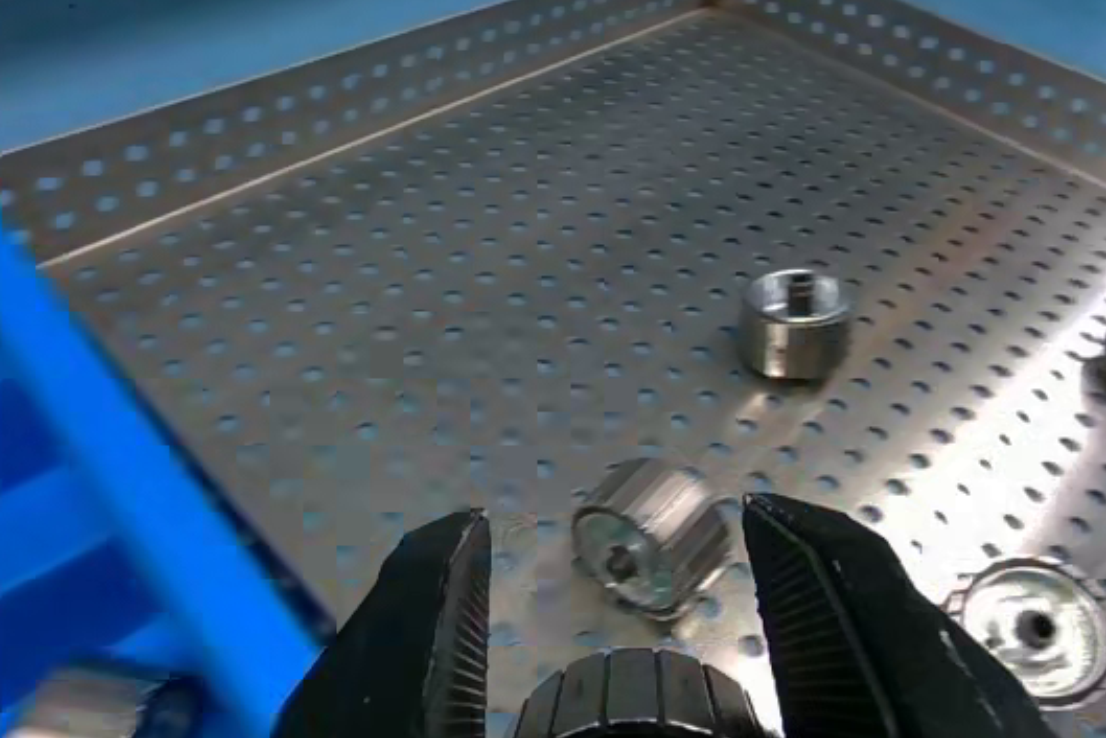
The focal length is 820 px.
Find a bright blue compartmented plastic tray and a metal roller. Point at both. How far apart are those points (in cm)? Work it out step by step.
Bright blue compartmented plastic tray: at (19, 479), depth ≈ 22.0 cm
Metal roller: at (651, 527), depth ≈ 19.7 cm
Offset across the image ≈ 16.8 cm
Depth offset = 22.0 - 19.7 = 2.3 cm
Total distance = √(offset across the image² + depth offset²) = √(16.8² + 2.3²) = 17.0 cm
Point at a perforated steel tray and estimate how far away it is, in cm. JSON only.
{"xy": [423, 274], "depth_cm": 30.6}
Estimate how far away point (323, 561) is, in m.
0.220
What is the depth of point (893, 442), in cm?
26.8
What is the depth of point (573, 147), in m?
0.372
